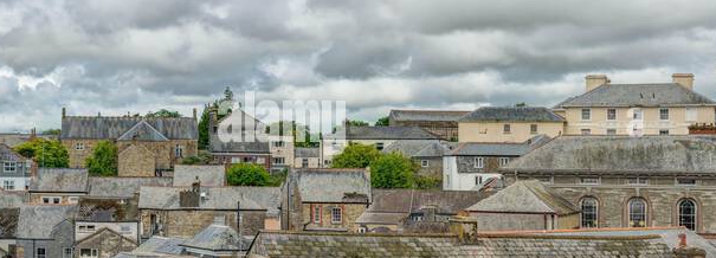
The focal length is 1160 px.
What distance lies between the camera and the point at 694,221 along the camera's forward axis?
65.1m

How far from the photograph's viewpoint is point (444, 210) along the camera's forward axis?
75497 millimetres

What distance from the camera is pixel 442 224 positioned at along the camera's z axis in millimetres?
70049

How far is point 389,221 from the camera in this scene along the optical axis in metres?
77.0

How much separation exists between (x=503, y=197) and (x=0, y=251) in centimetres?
3355

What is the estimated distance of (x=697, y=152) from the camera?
65943 millimetres

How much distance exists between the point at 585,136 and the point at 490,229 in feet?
37.2

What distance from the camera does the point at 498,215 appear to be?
198 ft

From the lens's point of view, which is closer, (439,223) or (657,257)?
(657,257)

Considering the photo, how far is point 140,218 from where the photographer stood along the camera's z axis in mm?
78505

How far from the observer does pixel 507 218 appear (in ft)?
199

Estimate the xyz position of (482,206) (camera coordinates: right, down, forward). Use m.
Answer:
(6.43, 4.03, 60.84)

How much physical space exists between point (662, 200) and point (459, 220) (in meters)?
39.7

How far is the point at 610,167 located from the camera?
6616cm

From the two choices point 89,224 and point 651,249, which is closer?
point 651,249

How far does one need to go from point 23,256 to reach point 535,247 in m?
53.6

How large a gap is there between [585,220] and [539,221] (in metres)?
6.57

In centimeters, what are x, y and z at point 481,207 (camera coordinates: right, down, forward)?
(636, 409, 6077)

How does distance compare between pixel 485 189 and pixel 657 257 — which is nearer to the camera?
pixel 657 257

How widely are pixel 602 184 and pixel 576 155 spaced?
2.21 m

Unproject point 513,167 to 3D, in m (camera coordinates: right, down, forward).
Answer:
(8.80, 2.21, 66.94)
